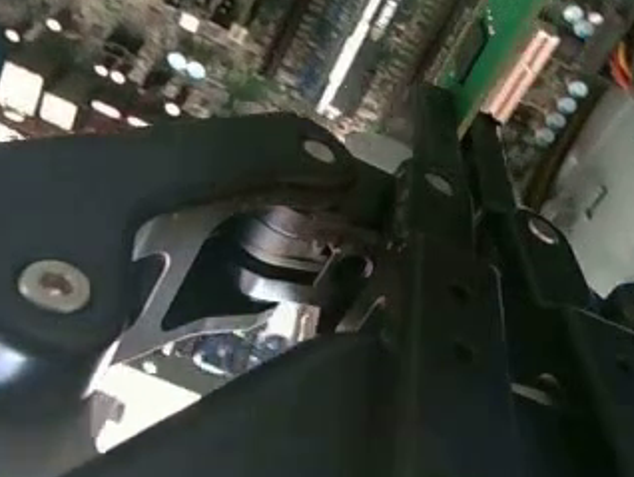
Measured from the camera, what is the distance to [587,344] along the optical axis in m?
0.096

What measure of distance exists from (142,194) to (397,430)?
0.132 ft

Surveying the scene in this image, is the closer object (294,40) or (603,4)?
(603,4)

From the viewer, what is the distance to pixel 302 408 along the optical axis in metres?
0.080

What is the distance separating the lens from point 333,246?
0.118 m

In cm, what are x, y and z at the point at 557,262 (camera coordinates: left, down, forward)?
(-3.8, 0.4, 12.3)

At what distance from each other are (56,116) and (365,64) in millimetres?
159

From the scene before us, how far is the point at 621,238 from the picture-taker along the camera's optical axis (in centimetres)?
28.9

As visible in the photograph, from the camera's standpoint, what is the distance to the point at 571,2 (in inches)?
12.92

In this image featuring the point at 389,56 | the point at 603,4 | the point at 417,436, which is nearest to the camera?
the point at 417,436

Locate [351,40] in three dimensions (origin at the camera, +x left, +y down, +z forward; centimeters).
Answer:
(-1.3, -7.2, 28.3)

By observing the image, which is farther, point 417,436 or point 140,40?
point 140,40

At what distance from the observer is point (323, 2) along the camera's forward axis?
346 mm

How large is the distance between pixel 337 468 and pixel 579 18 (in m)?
0.295

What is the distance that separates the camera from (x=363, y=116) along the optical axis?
377 mm

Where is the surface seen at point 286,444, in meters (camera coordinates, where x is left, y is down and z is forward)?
(0.003, 0.019, 0.076)

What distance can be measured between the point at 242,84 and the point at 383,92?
2.66 inches

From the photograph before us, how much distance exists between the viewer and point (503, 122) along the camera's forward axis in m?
0.354

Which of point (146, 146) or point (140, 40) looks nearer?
point (146, 146)

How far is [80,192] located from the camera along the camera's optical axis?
0.089 m

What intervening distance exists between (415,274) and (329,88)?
21.0 cm

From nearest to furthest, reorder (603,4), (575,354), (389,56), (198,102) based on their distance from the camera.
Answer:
(575,354)
(603,4)
(389,56)
(198,102)

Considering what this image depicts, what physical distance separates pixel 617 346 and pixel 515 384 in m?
0.014
